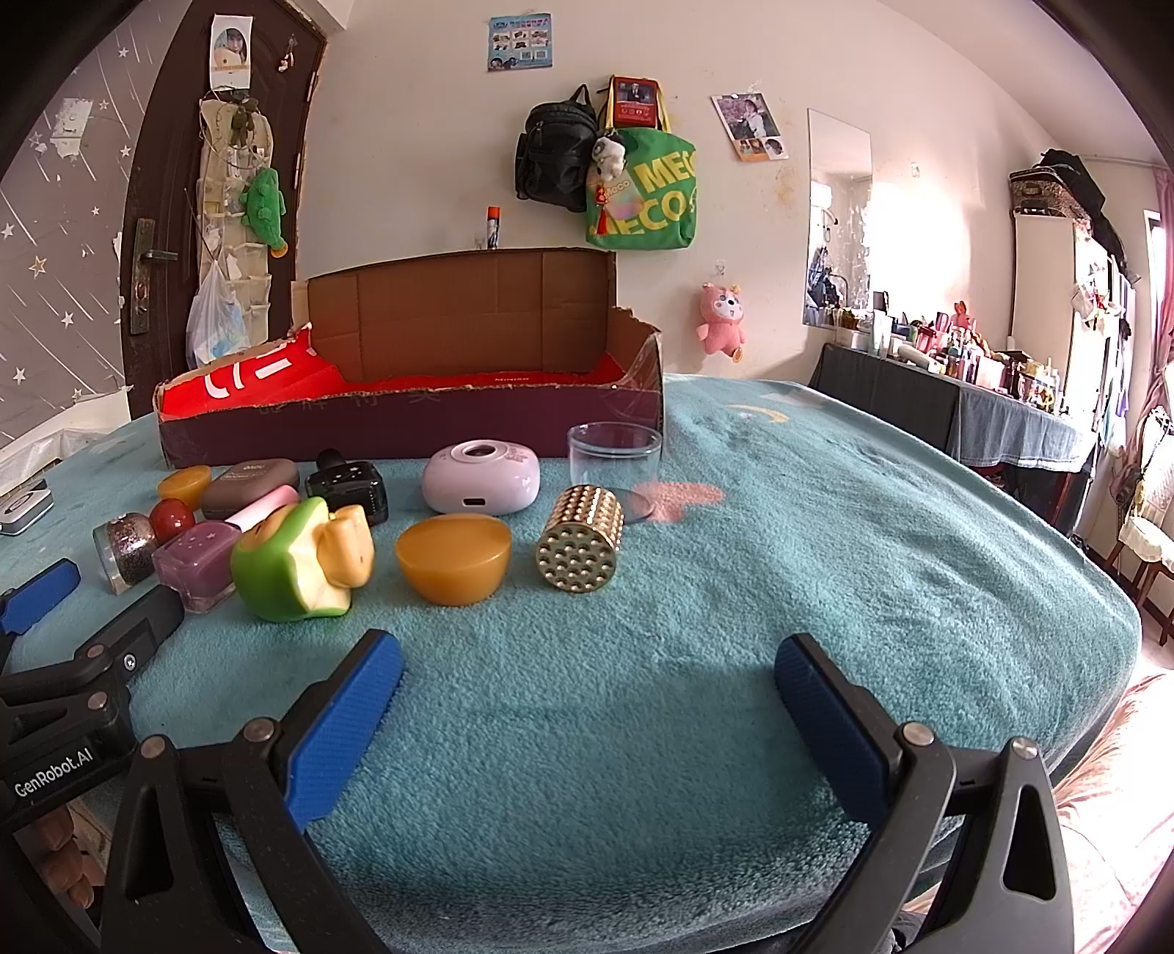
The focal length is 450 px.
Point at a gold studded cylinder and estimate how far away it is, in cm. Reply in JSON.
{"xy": [577, 551], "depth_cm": 13.4}
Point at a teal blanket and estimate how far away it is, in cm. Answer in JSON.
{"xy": [577, 773], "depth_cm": 8.2}
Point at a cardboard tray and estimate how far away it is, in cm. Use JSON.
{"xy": [430, 352], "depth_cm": 45.2}
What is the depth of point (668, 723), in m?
0.094
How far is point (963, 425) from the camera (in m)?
0.819
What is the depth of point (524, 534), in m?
0.171
